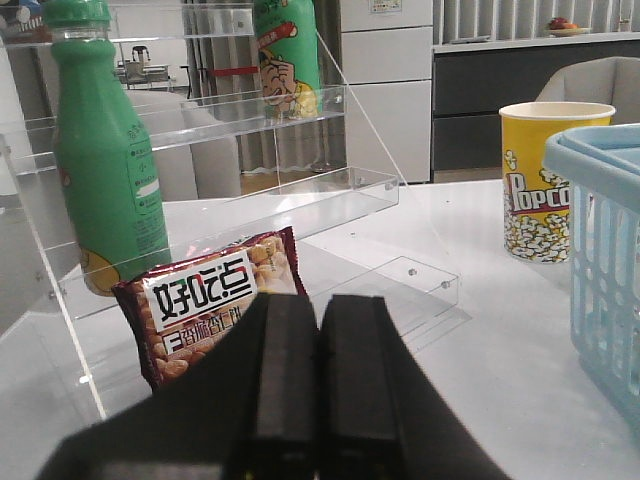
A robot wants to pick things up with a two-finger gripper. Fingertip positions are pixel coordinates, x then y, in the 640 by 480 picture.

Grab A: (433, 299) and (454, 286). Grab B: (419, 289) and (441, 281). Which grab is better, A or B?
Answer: A

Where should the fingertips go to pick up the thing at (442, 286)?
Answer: [[441, 301], [462, 291]]

